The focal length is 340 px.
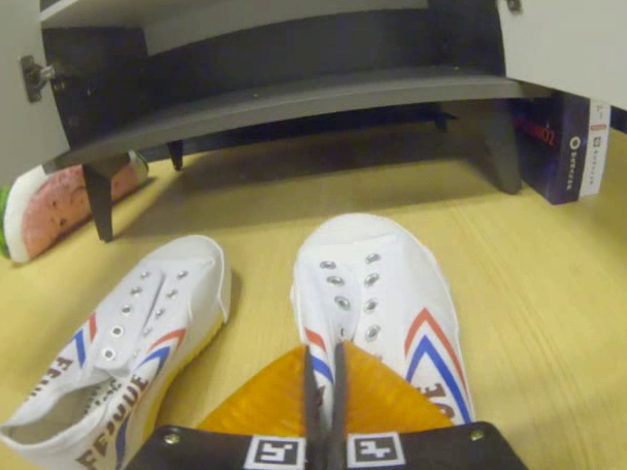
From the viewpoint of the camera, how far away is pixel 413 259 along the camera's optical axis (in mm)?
180

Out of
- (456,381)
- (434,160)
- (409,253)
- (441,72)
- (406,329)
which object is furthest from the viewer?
(434,160)

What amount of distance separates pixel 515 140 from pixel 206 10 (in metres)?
0.50

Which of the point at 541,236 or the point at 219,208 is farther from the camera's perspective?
the point at 219,208

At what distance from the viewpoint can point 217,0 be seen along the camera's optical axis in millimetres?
372

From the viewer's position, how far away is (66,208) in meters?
0.37

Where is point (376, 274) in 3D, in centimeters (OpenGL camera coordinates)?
(3.4, -2.5, -17.7)

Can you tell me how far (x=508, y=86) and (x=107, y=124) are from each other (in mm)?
475

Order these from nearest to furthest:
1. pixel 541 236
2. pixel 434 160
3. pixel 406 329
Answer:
pixel 406 329, pixel 541 236, pixel 434 160

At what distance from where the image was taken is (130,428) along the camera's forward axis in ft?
0.35

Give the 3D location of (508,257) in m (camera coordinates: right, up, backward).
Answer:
(0.148, -0.022, -0.220)

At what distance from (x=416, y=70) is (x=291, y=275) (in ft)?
1.08

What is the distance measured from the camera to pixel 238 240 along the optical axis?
12.08 inches

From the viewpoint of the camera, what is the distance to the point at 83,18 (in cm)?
24.4

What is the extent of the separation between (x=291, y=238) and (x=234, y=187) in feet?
0.56

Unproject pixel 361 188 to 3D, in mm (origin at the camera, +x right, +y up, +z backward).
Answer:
(53, 59, -362)

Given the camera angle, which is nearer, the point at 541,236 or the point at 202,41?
the point at 541,236

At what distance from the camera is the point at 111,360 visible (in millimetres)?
141

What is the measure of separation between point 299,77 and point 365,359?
1.629 feet

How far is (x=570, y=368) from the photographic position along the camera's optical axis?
0.13 meters

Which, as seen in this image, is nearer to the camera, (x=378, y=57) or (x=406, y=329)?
(x=406, y=329)

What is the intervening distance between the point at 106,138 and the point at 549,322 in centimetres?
42.8

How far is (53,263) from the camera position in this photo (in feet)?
1.08
